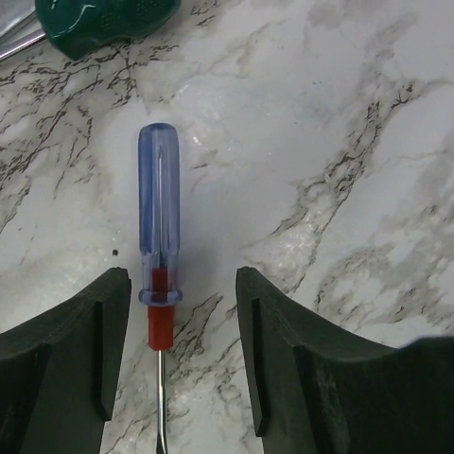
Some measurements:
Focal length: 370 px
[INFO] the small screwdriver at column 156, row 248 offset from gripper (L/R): 1.3 cm to the left
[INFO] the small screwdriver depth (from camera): 17.2 cm
